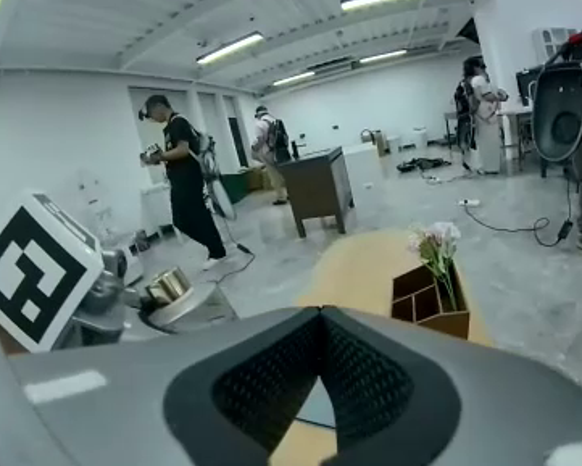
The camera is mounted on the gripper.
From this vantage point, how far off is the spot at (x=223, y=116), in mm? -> 4575 millimeters.
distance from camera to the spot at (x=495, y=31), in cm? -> 191.6 centimeters.
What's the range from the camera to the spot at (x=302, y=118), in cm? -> 477.0 centimeters.
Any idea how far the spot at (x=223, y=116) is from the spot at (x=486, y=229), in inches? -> 190.1 inches.
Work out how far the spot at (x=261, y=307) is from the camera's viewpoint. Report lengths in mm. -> 1516 millimeters.
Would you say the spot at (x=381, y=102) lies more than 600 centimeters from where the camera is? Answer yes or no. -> No.
